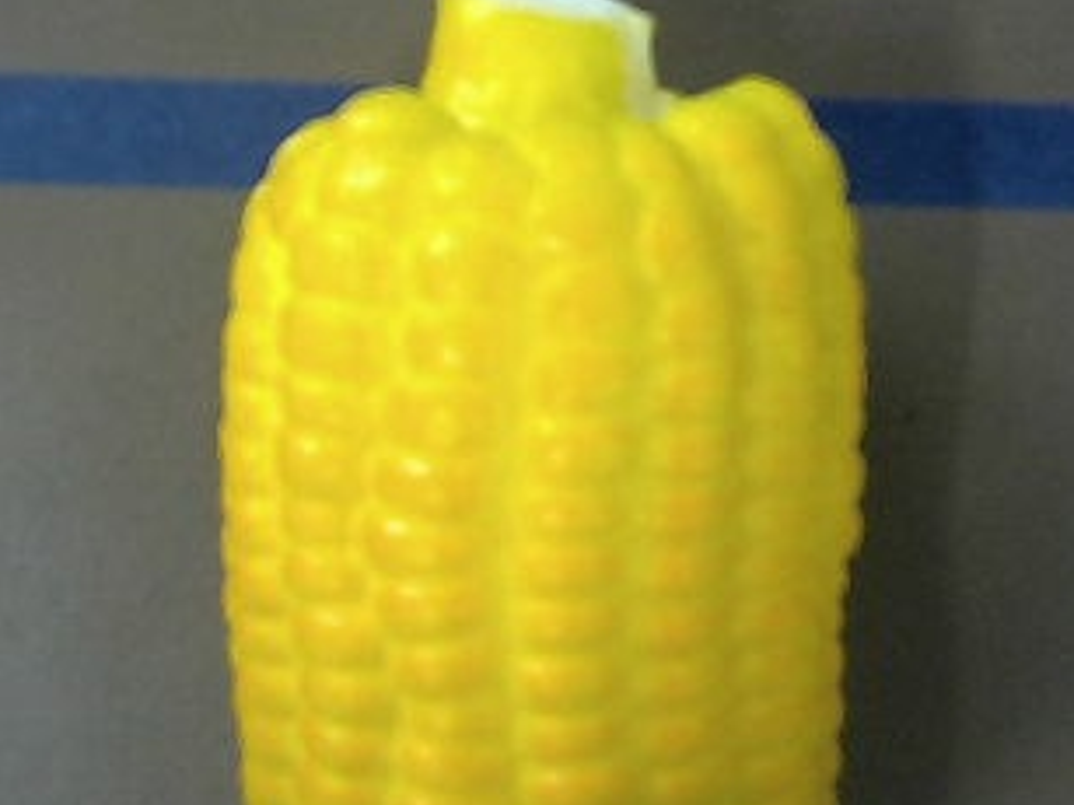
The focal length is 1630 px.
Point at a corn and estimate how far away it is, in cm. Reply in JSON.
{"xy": [540, 435], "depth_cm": 11.0}
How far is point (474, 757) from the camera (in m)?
0.114
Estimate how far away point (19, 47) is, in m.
0.151
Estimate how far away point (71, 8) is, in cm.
15.1
